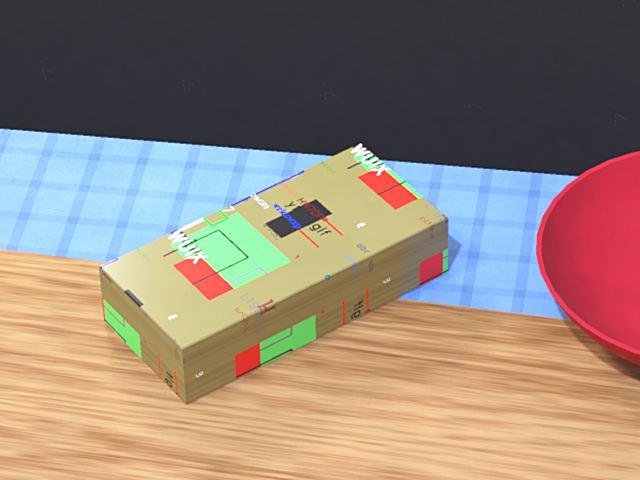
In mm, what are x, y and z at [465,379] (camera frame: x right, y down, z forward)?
(81, 78, 1491)

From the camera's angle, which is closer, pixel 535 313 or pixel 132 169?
pixel 535 313

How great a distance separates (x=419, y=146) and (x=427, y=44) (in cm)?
8.9

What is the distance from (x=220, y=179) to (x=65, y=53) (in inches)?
10.49

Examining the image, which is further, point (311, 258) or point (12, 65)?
point (12, 65)

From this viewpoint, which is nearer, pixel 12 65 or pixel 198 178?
pixel 198 178

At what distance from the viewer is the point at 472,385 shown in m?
1.488

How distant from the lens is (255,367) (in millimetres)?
1499

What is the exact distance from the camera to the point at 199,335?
146.0cm

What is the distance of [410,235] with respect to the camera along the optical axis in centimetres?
151.9

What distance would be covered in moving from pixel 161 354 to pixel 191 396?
0.029 meters

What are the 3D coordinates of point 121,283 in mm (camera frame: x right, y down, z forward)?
(-111, 24, 1493)

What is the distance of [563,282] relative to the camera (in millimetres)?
1511

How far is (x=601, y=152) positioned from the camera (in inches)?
72.20

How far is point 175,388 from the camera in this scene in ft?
4.867

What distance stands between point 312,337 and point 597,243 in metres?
0.176

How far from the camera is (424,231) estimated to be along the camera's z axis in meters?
1.524

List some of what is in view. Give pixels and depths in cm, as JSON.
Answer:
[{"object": "box", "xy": [273, 271], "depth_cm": 149.8}]
